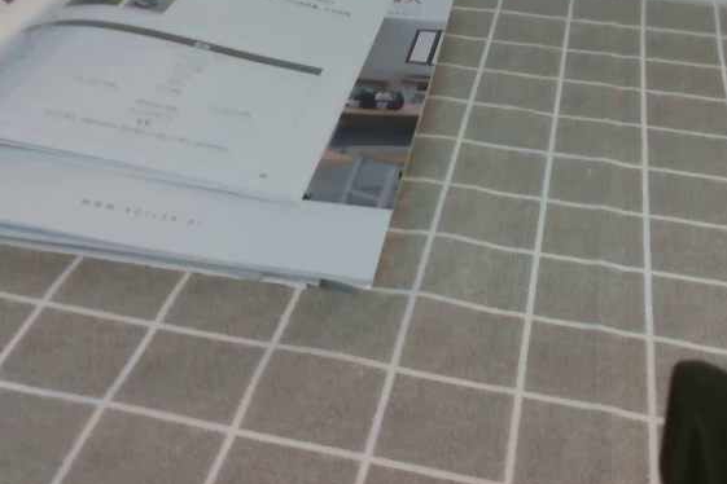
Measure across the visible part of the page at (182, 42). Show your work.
True size ≈ 18.4 cm
Endpoints: (53, 12), (352, 83)
Apparent size = √((352 − 53)² + (83 − 12)²) = 307 px
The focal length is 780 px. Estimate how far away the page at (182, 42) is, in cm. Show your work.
Depth = focal length × true size / apparent size = 780 × 18.4 / 307 = 46.7 cm
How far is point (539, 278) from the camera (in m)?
0.336
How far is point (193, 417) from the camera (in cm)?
27.8
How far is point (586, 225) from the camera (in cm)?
36.3
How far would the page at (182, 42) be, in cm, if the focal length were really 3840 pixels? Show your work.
Depth = focal length × true size / apparent size = 3840 × 18.4 / 307 = 230.1 cm
